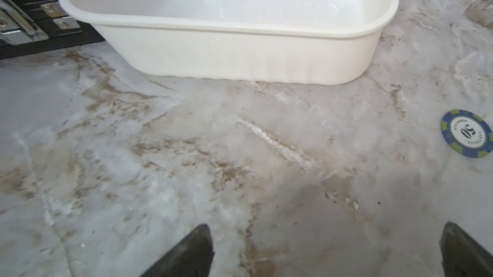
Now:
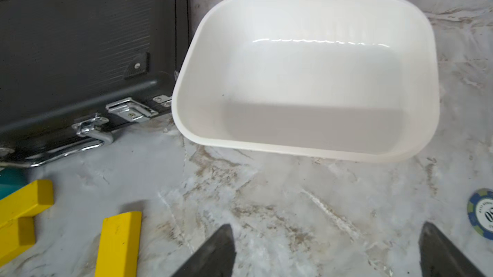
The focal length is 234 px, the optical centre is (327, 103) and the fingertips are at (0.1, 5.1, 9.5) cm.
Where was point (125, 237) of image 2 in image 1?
out of view
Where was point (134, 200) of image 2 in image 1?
out of view
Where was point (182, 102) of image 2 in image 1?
out of view
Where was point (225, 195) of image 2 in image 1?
[125, 130]
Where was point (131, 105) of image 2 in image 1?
[3, 5]
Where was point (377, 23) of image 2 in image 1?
out of view
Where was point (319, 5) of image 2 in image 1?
out of view
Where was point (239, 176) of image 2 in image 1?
[152, 108]
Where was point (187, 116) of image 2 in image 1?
[82, 2]
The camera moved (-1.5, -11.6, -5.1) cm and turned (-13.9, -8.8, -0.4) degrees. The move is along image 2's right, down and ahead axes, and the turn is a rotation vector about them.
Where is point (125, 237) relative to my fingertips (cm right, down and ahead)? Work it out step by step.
In image 1: out of view, so can't triangulate
Depth ~ 22.3 cm
Right of the camera ~ -19.3 cm
Down from the camera ~ 12.0 cm
From the fingertips = (right, down, depth) - fingertips = (-19.3, 12.0, 22.3) - (0.1, 5.1, 9.5) = (-19.4, 6.9, 12.8) cm
Would the fingertips close on that exact spot? no
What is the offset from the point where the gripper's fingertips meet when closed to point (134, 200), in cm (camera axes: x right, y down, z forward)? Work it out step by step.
In image 1: out of view, so can't triangulate
Depth ~ 25.1 cm
Right of the camera ~ -20.7 cm
Down from the camera ~ 9.8 cm
From the fingertips = (right, down, depth) - fingertips = (-20.7, 9.8, 25.1) - (0.1, 5.1, 9.5) = (-20.8, 4.7, 15.6) cm
Would the fingertips close on that exact spot? no
